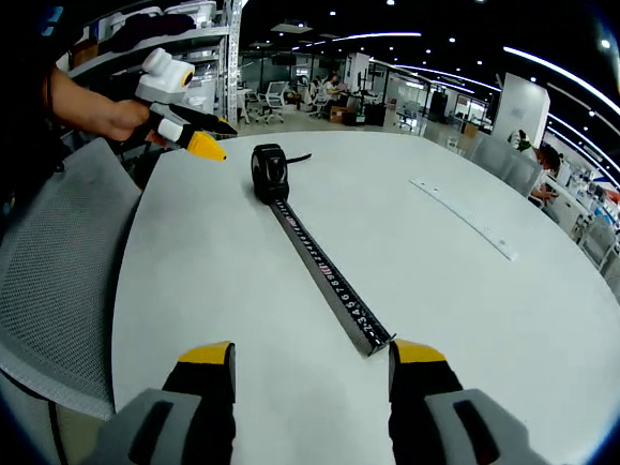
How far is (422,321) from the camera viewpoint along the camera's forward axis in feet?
0.670

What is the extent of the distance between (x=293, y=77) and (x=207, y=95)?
519.8 cm

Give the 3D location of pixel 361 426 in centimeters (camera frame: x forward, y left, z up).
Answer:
(12.4, -3.9, -15.0)

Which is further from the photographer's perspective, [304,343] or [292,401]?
[304,343]

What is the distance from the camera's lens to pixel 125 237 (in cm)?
29.2

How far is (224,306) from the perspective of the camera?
0.674 ft

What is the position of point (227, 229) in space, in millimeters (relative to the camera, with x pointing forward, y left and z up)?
(298, 113, 4)

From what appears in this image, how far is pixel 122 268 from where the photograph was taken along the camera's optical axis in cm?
22.0

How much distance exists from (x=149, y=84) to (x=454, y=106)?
6.789 metres

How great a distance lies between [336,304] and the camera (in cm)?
21.0

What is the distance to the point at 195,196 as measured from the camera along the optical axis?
14.30 inches

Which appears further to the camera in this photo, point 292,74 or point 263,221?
point 292,74

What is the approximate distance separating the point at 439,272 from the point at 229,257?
0.267 metres

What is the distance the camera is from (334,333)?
19.4cm

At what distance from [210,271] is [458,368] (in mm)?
286

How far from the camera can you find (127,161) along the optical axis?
856 millimetres

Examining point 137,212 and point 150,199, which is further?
point 150,199

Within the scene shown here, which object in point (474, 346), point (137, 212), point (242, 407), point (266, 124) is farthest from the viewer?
point (266, 124)

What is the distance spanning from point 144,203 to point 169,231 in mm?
135

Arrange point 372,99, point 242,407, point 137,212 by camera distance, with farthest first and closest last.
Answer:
point 372,99, point 137,212, point 242,407

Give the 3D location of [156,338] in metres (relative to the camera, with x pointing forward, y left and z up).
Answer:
(0.164, 0.148, -0.100)

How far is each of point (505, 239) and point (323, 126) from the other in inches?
169.36

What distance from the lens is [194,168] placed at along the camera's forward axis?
45.8 centimetres
